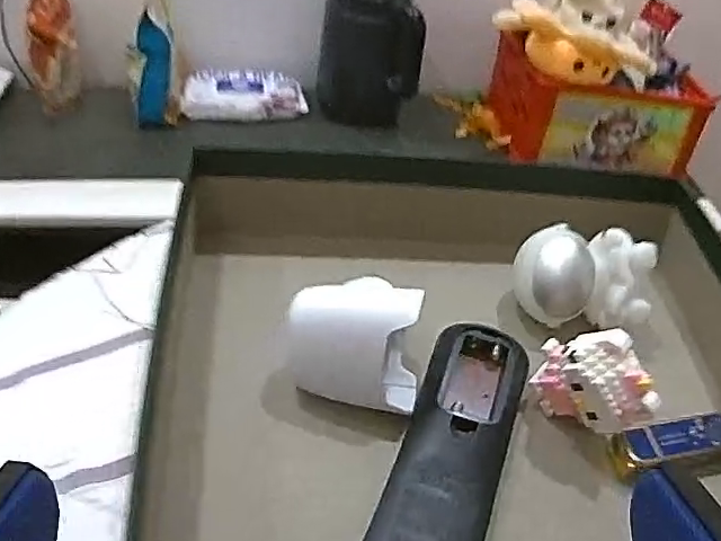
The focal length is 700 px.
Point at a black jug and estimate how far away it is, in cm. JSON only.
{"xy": [368, 47], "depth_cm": 98.1}
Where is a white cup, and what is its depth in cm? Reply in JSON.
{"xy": [349, 344], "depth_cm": 27.3}
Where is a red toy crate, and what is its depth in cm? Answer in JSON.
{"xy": [596, 113], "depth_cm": 97.7}
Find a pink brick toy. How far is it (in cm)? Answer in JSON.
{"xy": [590, 378], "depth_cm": 27.4}
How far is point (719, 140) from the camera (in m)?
1.323
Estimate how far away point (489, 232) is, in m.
0.379
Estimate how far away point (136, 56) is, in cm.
96.2
